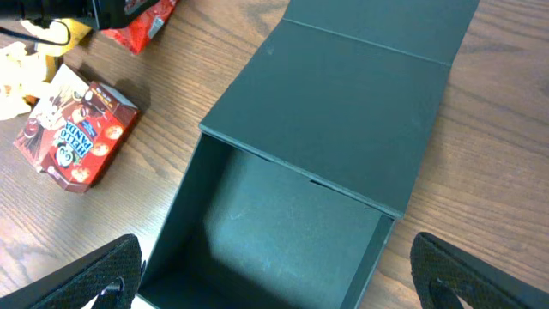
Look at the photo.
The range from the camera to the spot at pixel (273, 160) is 25.5 centimeters.
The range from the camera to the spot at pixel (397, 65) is 30.0 centimeters.
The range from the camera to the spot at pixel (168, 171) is 37.5 centimeters.
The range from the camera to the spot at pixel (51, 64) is 43.4 centimeters.
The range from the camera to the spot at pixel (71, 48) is 42.4 centimeters.
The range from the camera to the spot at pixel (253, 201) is 33.7 centimeters.
